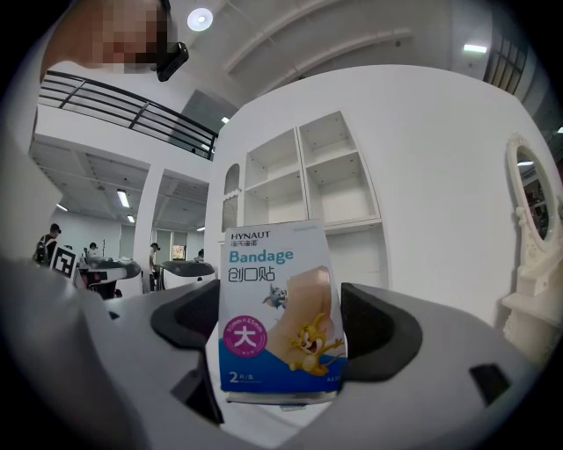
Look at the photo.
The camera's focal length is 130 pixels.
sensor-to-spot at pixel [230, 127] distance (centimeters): 202.5
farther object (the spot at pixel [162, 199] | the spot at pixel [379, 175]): spot at pixel [162, 199]
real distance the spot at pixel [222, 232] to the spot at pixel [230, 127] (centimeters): 217.1
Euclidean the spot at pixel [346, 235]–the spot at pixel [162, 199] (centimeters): 386.2
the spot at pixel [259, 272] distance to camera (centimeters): 8.6
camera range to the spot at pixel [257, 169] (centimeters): 97.5
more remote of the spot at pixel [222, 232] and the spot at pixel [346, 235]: spot at pixel [222, 232]
